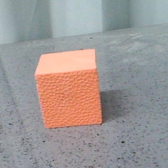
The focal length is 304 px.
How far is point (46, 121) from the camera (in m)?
0.309
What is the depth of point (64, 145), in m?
0.283
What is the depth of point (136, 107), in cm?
32.9
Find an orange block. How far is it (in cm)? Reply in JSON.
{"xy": [67, 96], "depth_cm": 29.3}
